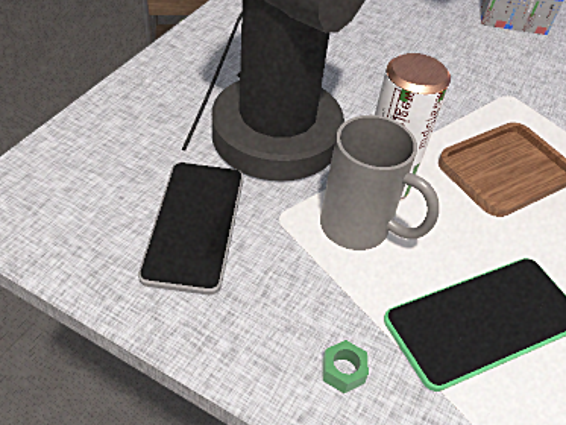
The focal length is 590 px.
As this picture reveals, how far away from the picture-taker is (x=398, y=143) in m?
0.50

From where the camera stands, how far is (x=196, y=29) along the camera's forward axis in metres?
0.74

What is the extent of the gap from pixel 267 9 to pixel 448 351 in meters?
0.31

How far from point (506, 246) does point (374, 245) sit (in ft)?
0.41

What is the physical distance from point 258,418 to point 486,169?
0.35m

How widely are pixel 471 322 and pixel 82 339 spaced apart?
1.14m

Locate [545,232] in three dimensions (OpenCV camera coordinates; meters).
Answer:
(0.249, 0.020, 0.563)

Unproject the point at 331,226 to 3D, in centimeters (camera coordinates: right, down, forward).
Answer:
(4.3, 1.3, 52.4)

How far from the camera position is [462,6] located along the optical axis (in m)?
0.83

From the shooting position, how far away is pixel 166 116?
632 millimetres

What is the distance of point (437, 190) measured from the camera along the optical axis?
589 mm

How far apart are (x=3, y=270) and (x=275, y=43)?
296mm

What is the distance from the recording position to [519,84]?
72.2 cm

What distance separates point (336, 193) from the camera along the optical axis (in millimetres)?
496

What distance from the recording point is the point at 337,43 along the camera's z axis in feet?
2.46

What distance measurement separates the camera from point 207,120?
0.63 metres

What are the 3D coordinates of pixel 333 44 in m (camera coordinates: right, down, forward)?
(0.062, -0.207, 0.747)
